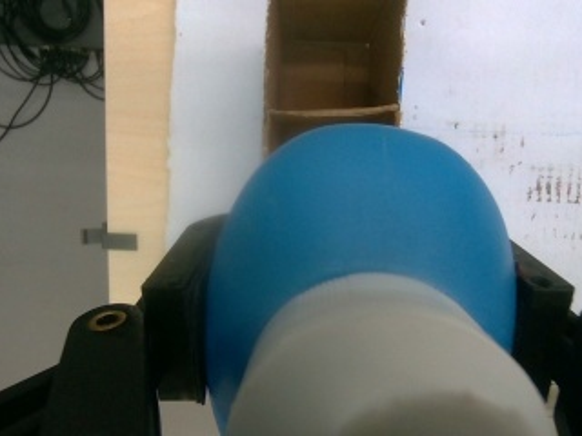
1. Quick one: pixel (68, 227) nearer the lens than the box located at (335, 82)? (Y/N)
N.
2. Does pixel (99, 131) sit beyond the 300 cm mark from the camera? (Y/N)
N.
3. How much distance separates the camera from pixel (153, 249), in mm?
499 mm.
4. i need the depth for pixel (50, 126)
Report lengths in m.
1.153 m.
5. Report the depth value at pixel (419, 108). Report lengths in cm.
44.3 cm.
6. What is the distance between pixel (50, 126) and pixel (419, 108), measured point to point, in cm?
111.2 cm.
